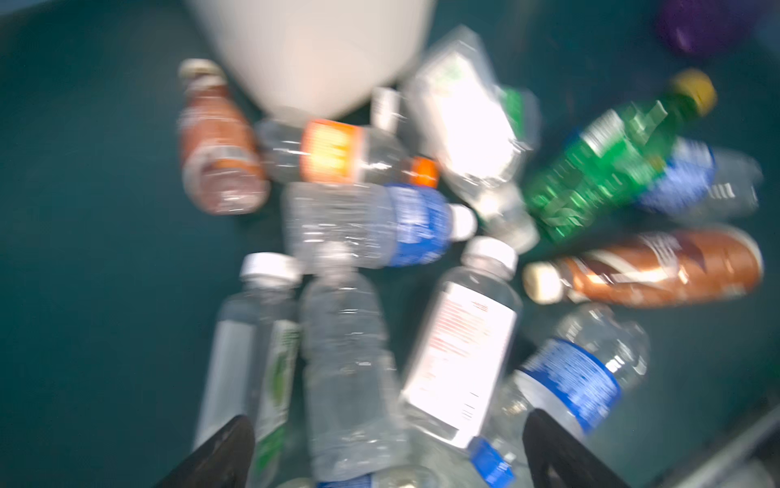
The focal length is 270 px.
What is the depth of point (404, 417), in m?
0.192
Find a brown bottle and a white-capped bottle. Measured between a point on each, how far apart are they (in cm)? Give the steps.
Brown bottle: at (689, 265), depth ≈ 21.4 cm
White-capped bottle: at (258, 331), depth ≈ 18.7 cm
Gap across the image ≈ 32.9 cm
Depth gap = 21.4 − 18.7 = 2.7 cm
Total distance = √(gap across the image² + depth gap²) = √(32.9² + 2.7²) = 33.0 cm
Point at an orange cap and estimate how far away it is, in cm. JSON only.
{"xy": [423, 177], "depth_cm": 23.2}
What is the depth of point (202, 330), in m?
0.242
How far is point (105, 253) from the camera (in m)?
0.254
